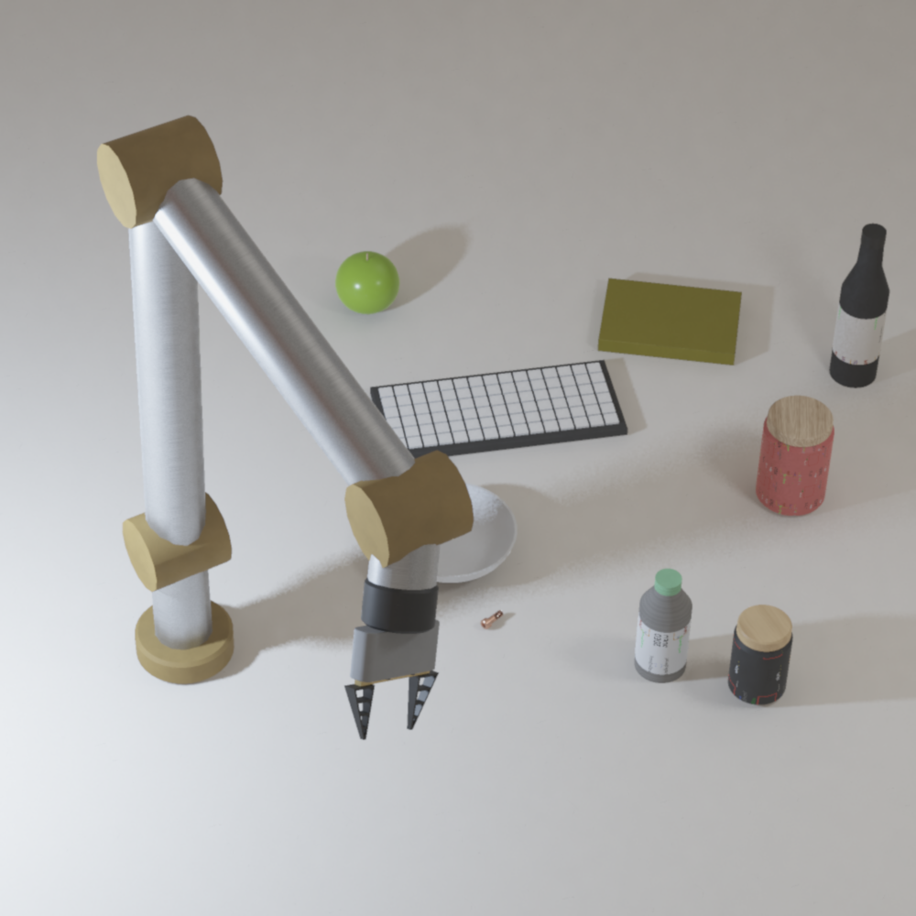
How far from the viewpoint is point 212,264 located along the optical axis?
265.2 cm

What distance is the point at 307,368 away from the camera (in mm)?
2635

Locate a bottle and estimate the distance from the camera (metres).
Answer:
(861, 314), 3.454 metres

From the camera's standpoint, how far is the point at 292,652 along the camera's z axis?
125.95 inches

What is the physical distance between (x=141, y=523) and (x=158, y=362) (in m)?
0.266

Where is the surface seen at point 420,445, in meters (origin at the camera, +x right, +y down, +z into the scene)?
(-0.045, -0.015, 3.425)

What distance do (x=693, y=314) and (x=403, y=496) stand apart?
1.082 meters

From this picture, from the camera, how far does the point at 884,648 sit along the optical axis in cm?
321.9

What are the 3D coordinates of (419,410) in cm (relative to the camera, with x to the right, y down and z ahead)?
(-4.7, -5.8, 347.0)

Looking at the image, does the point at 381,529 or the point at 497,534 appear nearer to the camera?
the point at 381,529

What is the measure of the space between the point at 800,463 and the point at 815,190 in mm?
646

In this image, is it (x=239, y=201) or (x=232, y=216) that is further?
(x=239, y=201)

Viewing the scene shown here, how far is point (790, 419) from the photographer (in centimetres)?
330.2

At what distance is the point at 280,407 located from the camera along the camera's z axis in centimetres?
349.5

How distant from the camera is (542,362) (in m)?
3.564

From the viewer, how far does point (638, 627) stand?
3143 mm

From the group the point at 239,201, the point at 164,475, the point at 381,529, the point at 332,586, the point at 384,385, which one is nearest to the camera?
the point at 381,529

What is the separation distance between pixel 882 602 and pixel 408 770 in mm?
610
